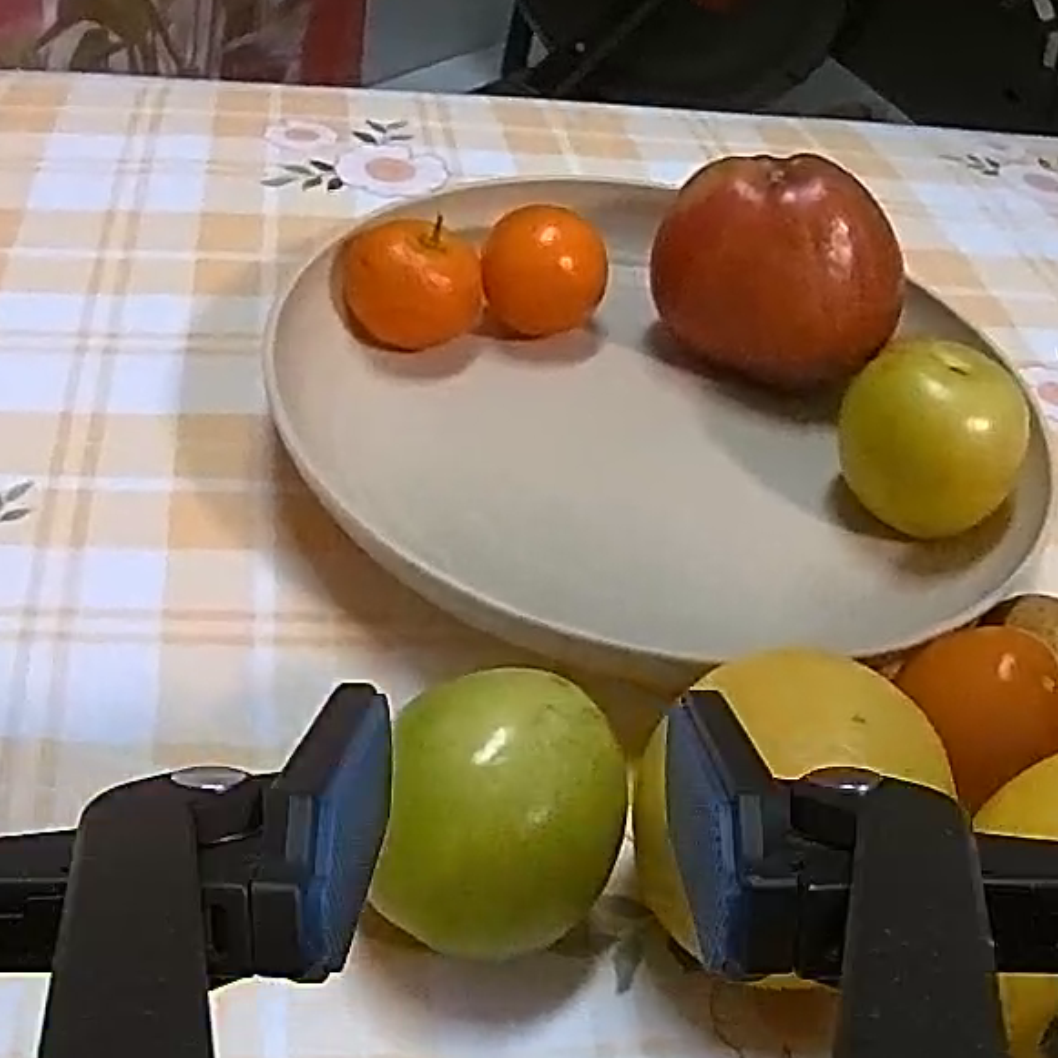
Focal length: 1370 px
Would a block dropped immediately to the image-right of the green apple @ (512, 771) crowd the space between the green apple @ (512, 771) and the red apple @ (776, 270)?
yes
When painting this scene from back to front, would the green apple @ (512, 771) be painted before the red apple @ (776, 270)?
no
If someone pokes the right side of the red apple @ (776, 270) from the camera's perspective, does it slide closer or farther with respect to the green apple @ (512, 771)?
closer
